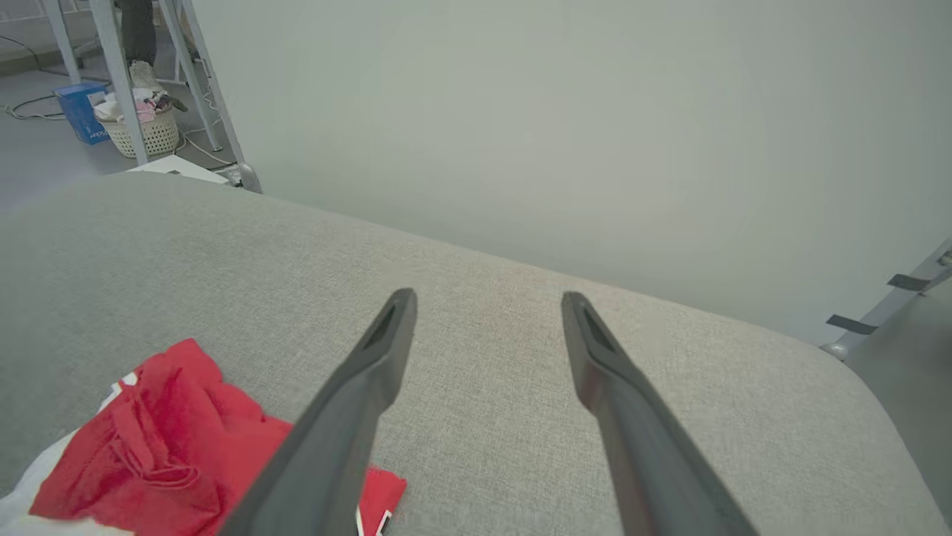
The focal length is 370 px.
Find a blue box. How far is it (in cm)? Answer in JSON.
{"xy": [80, 95], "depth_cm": 134.3}
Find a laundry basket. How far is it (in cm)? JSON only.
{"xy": [160, 131], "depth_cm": 130.0}
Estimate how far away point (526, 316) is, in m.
0.375
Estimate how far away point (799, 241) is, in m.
0.478
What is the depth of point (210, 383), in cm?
27.3
